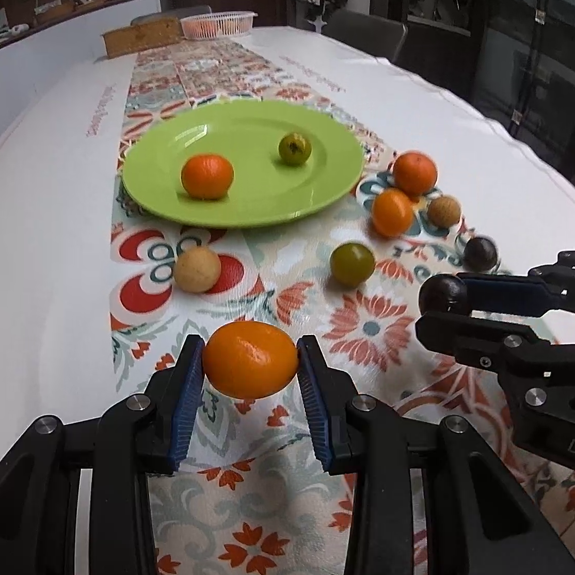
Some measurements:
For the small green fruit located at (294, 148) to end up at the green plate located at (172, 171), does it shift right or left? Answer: Left
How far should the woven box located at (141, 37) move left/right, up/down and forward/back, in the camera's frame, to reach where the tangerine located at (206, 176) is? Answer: 0.325m right; 0.674m down; 0.578m back
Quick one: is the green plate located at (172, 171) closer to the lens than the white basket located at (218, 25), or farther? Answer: Closer
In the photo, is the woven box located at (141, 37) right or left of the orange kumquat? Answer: Left
